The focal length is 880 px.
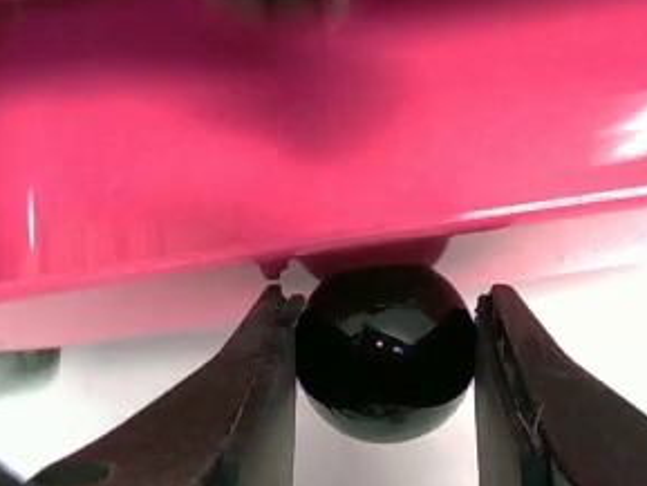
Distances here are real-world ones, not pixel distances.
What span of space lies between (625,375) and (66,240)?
0.460 ft

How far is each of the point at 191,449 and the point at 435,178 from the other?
0.10 m

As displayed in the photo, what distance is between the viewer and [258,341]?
118mm

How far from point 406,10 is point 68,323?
0.09m

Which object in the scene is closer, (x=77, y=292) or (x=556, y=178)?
(x=77, y=292)

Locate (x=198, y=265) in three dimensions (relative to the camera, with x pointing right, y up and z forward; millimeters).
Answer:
(-19, -3, 141)

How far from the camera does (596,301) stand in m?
0.23

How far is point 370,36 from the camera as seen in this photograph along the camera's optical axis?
0.589 feet

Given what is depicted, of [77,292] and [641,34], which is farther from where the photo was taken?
[641,34]

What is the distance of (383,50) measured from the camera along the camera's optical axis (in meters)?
0.18

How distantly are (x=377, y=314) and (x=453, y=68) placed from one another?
0.228ft

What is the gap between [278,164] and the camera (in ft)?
0.59

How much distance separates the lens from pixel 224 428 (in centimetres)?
8.6

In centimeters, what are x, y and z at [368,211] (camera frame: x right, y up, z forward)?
(0.9, 0.6, 17.6)

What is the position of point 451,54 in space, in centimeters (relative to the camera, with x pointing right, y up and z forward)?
(2.6, 3.9, 17.7)

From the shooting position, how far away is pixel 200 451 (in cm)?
8.0

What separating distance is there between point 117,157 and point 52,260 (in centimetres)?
2.4

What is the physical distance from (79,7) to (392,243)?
89mm

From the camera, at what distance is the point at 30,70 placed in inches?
7.29

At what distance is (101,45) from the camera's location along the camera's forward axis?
0.18m
